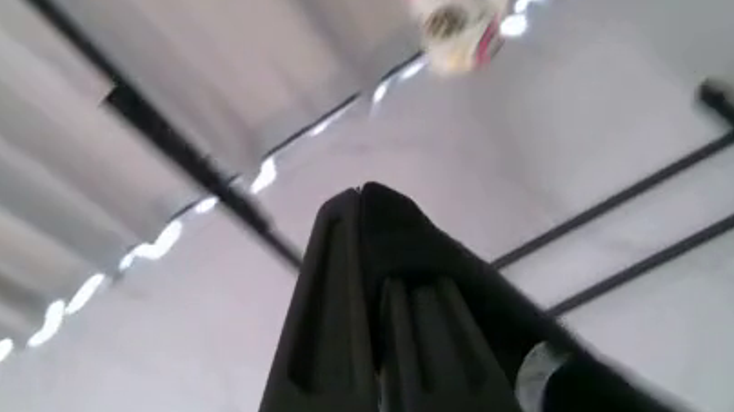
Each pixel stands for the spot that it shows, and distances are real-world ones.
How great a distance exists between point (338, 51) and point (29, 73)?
27.77 inches

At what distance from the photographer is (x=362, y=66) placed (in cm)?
151.3

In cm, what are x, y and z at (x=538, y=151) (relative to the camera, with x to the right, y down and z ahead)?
(34.1, -10.9, 124.2)

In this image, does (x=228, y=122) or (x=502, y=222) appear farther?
(x=228, y=122)

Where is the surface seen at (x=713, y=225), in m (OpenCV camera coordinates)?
(0.549, 0.033, 1.002)

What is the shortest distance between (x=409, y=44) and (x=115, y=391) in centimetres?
114.9

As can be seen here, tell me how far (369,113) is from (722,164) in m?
0.765

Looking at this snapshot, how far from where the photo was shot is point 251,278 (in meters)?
1.413

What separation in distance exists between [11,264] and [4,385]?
15.00 inches

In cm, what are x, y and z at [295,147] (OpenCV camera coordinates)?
(-19.7, -15.3, 156.5)

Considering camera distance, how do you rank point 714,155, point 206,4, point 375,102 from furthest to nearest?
point 375,102 > point 206,4 > point 714,155

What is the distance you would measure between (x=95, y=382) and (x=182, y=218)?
48.6 cm

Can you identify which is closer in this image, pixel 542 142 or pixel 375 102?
pixel 542 142

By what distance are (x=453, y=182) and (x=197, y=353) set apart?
71.4 centimetres

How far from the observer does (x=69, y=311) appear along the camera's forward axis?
5.346ft

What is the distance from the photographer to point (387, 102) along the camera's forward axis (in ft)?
4.926

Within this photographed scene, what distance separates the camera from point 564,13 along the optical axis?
1399mm

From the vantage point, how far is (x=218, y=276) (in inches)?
57.53

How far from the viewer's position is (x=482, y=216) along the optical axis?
4.011 ft

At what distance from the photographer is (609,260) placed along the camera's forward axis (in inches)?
41.31

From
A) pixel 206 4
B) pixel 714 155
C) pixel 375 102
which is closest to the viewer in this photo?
pixel 714 155

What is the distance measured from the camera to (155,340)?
1.440 metres
